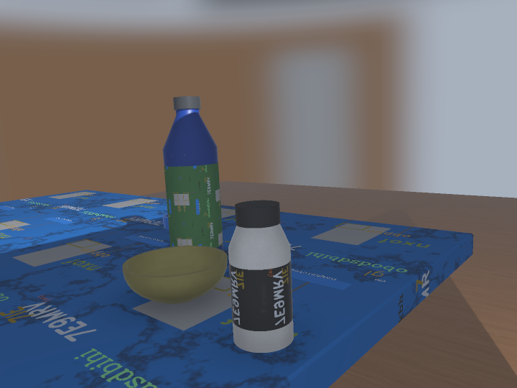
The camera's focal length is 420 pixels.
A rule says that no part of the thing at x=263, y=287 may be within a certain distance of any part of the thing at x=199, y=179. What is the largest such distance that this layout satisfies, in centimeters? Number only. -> 16.2
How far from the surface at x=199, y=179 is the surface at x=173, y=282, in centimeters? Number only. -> 14.8
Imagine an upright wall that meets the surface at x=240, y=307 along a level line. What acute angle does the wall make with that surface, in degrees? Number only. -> 0
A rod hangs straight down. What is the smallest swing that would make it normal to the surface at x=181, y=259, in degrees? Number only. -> 68
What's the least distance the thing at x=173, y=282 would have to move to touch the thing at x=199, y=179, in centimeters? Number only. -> 3.8
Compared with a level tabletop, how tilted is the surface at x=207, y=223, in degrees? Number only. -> 90
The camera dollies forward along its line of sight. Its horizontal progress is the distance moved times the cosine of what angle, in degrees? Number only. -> 9
